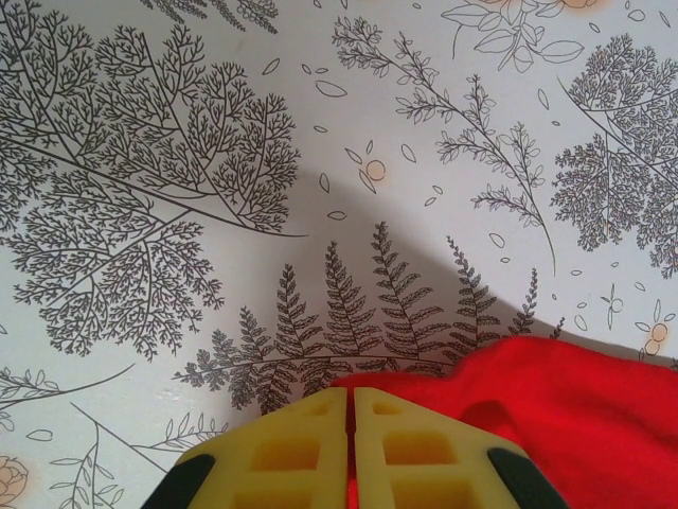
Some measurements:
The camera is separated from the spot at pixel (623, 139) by 0.18 m.
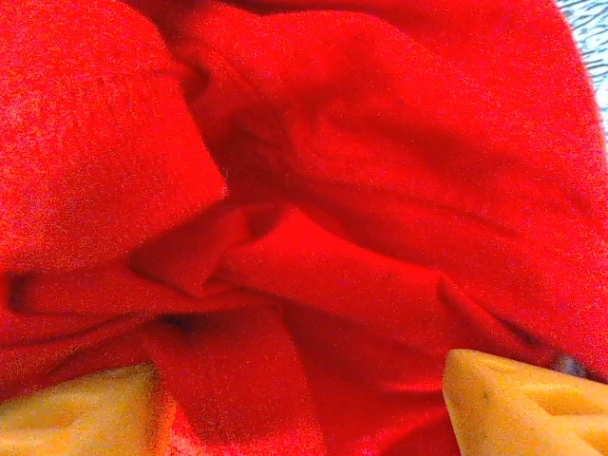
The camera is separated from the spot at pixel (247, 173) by 0.09 m.
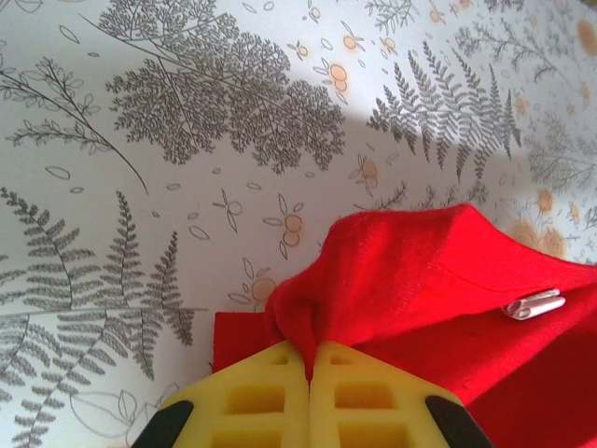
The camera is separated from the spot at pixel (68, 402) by 0.14 m.
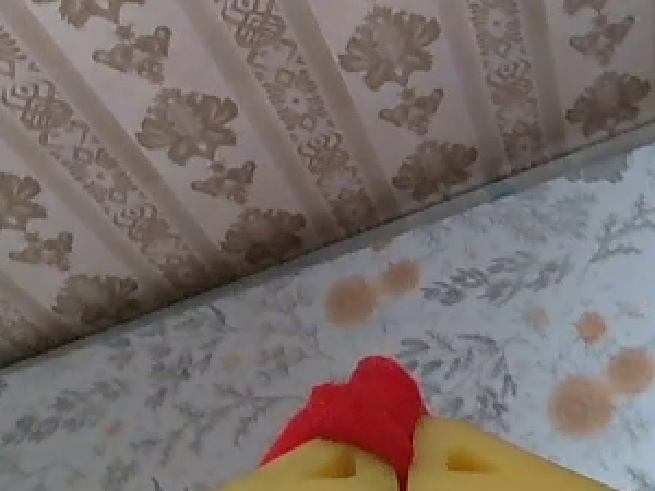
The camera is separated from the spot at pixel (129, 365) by 0.67 m.
